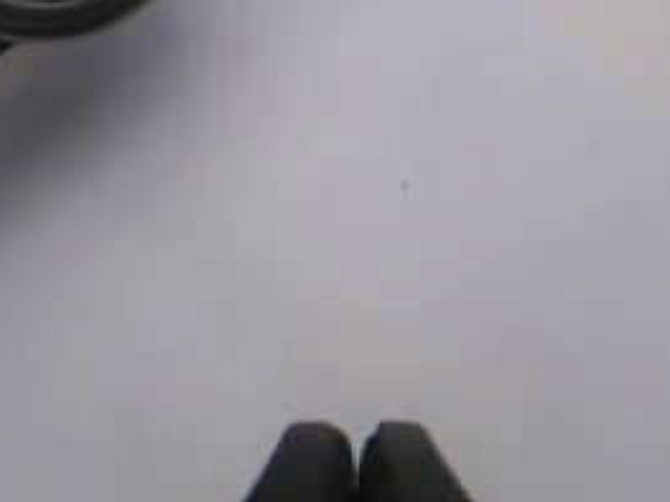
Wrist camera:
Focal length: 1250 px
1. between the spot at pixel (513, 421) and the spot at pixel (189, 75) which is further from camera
spot at pixel (189, 75)
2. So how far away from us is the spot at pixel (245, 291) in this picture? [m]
0.300
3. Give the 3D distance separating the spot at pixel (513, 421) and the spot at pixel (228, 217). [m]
0.092
